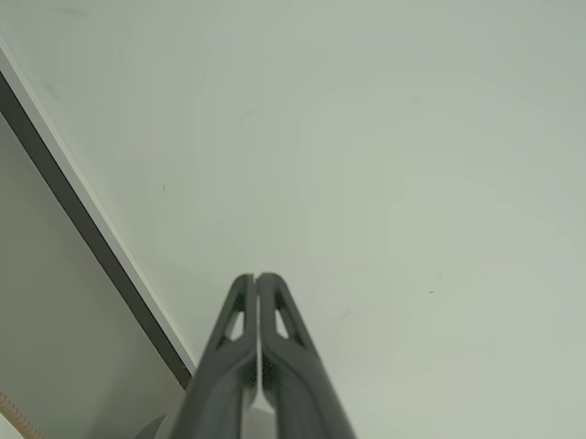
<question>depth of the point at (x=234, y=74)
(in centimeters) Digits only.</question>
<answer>59.7</answer>
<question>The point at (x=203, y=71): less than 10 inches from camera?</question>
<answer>Nope</answer>
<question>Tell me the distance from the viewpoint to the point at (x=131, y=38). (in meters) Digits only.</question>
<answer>0.573</answer>
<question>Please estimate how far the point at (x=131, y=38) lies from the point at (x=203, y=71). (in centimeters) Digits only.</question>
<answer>11.0</answer>
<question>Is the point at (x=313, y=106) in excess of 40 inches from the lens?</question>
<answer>Nope</answer>
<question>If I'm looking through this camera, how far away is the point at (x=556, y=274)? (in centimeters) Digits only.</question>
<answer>75.2</answer>
